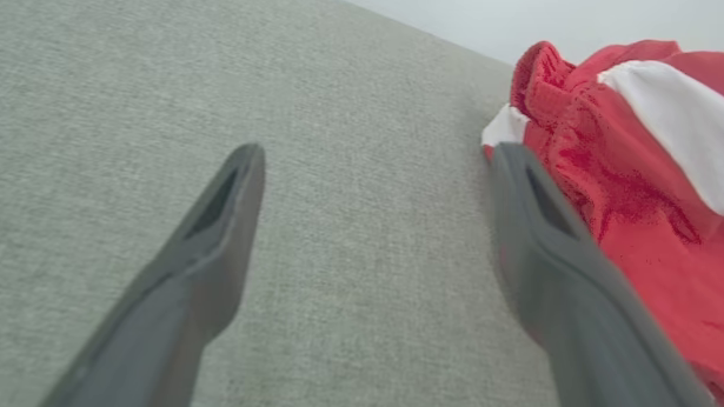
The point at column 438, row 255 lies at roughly 9.6 inches from the camera.
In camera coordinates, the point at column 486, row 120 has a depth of 13.7 inches.
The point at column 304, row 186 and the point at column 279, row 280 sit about 1.9 inches from each other.
